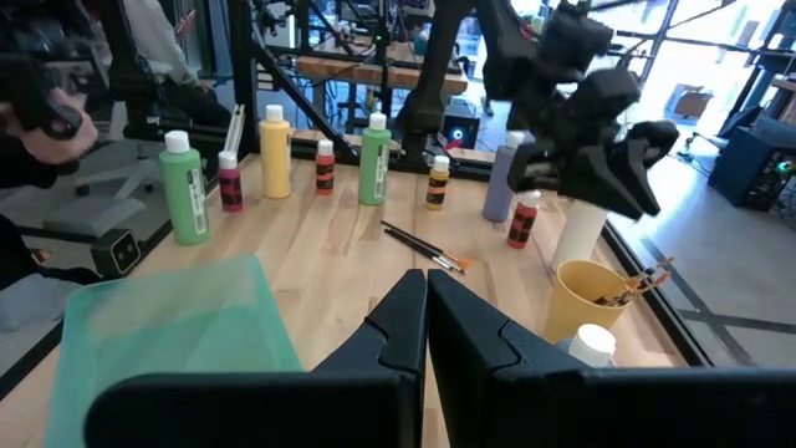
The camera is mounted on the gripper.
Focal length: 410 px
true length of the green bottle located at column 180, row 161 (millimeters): 163
